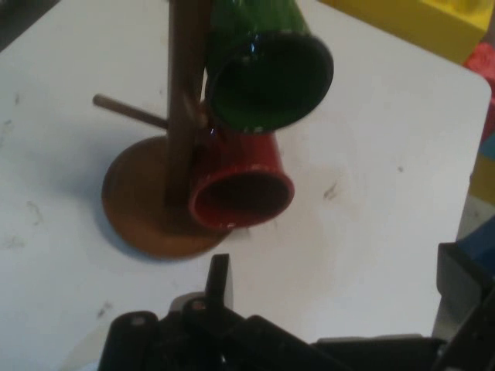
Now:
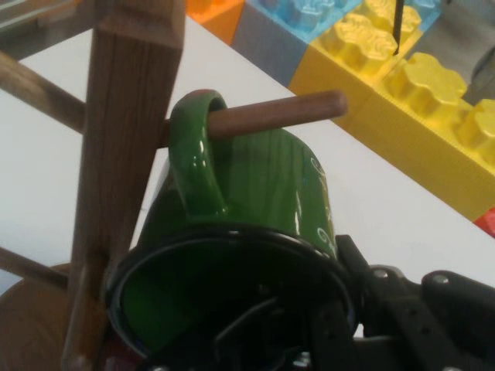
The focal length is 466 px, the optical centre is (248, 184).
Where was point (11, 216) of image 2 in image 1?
[92, 119]
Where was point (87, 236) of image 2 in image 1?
[179, 72]
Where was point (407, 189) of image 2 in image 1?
[388, 44]
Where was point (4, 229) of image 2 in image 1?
[90, 128]
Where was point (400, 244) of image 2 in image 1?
[387, 88]
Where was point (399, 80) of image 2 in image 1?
out of view
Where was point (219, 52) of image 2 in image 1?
out of view
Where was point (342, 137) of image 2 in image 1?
[327, 12]
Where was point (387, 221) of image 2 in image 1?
[374, 72]
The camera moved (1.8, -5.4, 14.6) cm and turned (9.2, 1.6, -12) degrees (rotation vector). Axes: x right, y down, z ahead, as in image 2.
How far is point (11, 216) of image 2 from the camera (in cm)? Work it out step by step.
Same point in image 1: (92, 119)
Lens distortion: small
Without the rotation = (92, 119) rotated by (-9.2, -1.6, 12) degrees = (89, 161)
Parallax in x = 89 - 11 = 78 px
Pixels from centre = 89 - 248 = -159 px
Depth = (focal length * move right - pixels from centre * move ahead) / parallax = (466 * 1.8 - (-159) * 14.6) / 78 = (838.8 - (-2321.4)) / 78 = 3160.2 / 78 = 40.5 cm
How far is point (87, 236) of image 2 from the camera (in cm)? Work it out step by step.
Same point in image 1: (179, 72)
Lens distortion: small
Without the rotation = (179, 72) rotated by (-9.2, -1.6, 12) degrees = (184, 135)
Parallax in y = 135 - 236 = -101 px
Pixels from centre = 135 - 184 = -49 px
Depth = (focal length * move down - pixels from centre * move ahead) / parallax = (466 * (-5.4) - (-49) * 14.6) / (-101) = (-2516.4 - (-715.4)) / (-101) = -1801 / (-101) = 17.8 cm
